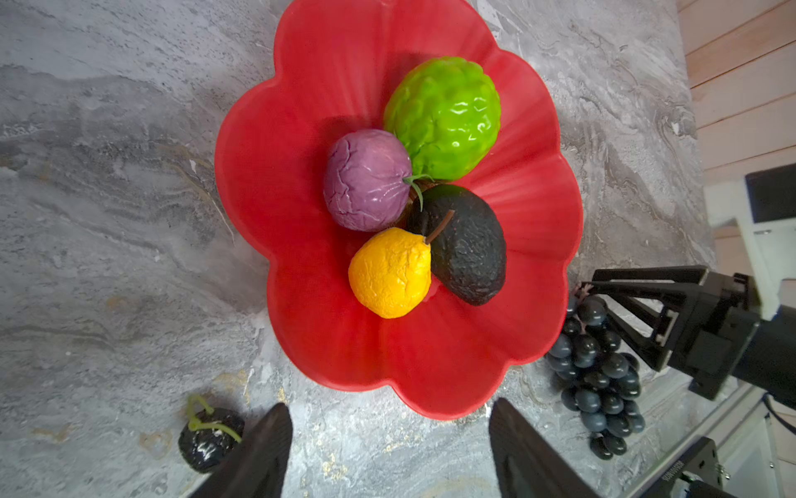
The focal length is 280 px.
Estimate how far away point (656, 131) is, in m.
0.390
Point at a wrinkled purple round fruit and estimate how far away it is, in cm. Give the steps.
Pixel: (369, 167)
Edges: (325, 174), (409, 185)
Apparent span = sqrt((409 - 325)^2 + (185 - 174)^2) = 85 px
Real span: about 5.0 cm
Distance = focal length * real span / apparent span = 280 * 5.0 / 85 = 16.5 cm
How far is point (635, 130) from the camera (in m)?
0.367
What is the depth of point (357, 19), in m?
0.167
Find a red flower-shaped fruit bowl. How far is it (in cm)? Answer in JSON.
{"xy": [349, 47], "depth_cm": 17.3}
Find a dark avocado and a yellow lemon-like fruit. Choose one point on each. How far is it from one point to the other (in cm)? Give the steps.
Dark avocado: at (468, 250), depth: about 17.8 cm
Yellow lemon-like fruit: at (391, 265), depth: about 16.0 cm
Difference in the image plane: about 5.0 cm
Depth difference = 17.8 - 16.0 = 1.8 cm
Distance = sqrt(difference in the image plane^2 + depth difference^2) = sqrt(5.0^2 + 1.8^2) = 5.3 cm
